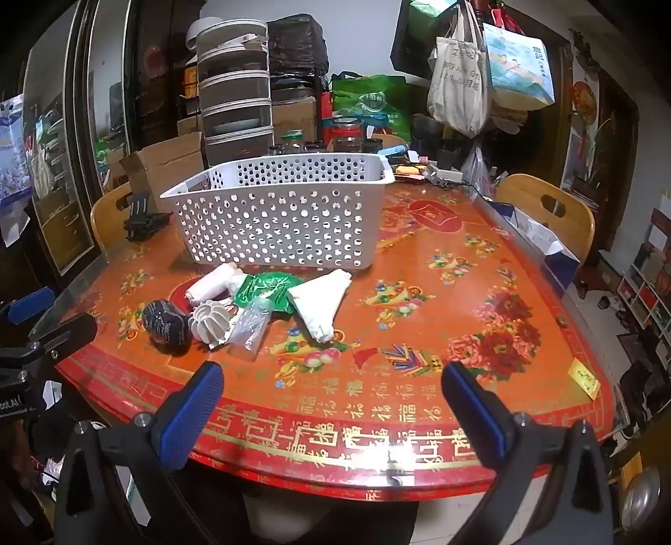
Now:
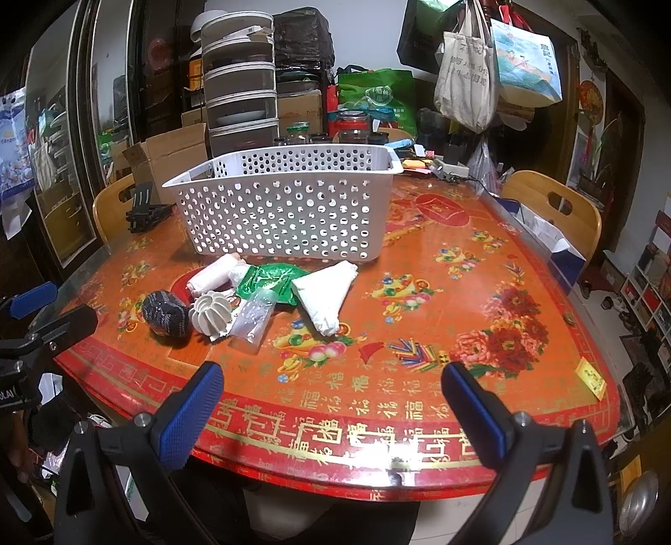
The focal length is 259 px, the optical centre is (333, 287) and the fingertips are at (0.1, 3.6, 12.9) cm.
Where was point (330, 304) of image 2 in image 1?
[324, 311]
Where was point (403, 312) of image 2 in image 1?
[396, 319]
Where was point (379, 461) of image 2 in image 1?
[374, 462]
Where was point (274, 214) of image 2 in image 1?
[269, 224]
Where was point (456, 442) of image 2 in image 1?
[449, 443]
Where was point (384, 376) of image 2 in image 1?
[378, 380]
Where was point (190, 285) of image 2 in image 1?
[189, 294]
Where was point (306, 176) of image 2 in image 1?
[300, 187]
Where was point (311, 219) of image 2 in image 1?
[306, 228]
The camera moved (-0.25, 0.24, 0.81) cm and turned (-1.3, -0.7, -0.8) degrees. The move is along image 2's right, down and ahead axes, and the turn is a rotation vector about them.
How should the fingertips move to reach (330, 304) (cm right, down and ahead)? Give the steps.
Match in image 1: (324, 311)
Lens distortion: small
Without the rotation = (324, 311) rotated by (1.3, 0.7, 0.8) degrees = (327, 305)
Shift in x = 327 - 330 = -3 px, too small to triangulate
Depth ~ 25.3 cm
Right of the camera = (x - centre x) * depth / focal length = (330 - 333) * 25.3 / 259 = -0.3 cm
Down from the camera = (y - centre y) * depth / focal length = (304 - 287) * 25.3 / 259 = 1.7 cm
Offset = (right, down, depth) - fingertips = (-0.3, 1.7, 25.3) - (0.1, 3.6, 12.9) = (-0.4, -1.9, 12.4) cm
Is that point where the fingertips would close? no
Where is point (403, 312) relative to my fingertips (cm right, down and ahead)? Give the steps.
Match in image 1: (396, 319)
Lens distortion: small
Without the rotation = (396, 319) rotated by (1.3, 0.7, 0.8) degrees = (399, 314)
Shift in x = 399 - 403 = -4 px, too small to triangulate
Depth ~ 26.9 cm
Right of the camera ~ 7.5 cm
Down from the camera ~ 2.7 cm
Offset = (right, down, depth) - fingertips = (7.5, 2.7, 26.9) - (0.1, 3.6, 12.9) = (7.4, -0.9, 14.0) cm
Is that point where the fingertips would close? no
